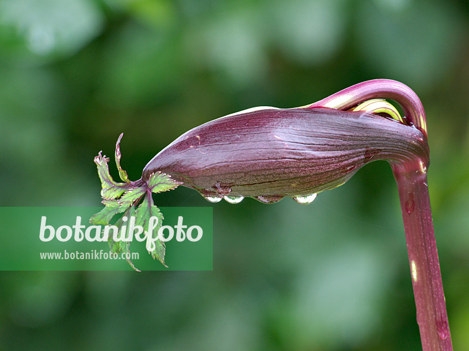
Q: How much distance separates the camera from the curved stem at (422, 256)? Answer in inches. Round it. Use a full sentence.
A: Looking through the camera, the curved stem at (422, 256) is about 8 in away.
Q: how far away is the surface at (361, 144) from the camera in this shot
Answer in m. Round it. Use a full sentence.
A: In camera coordinates, the surface at (361, 144) has a depth of 0.22 m.
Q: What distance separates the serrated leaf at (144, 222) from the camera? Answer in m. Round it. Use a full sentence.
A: Relative to the camera, the serrated leaf at (144, 222) sits at a depth of 0.22 m.
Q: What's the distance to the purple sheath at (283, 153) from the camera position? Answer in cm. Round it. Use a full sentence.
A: The camera is separated from the purple sheath at (283, 153) by 22 cm.
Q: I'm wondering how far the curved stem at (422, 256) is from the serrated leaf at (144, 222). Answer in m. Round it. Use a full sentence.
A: The vector from the serrated leaf at (144, 222) to the curved stem at (422, 256) has a length of 0.07 m.
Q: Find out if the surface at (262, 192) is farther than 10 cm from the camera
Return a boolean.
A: True
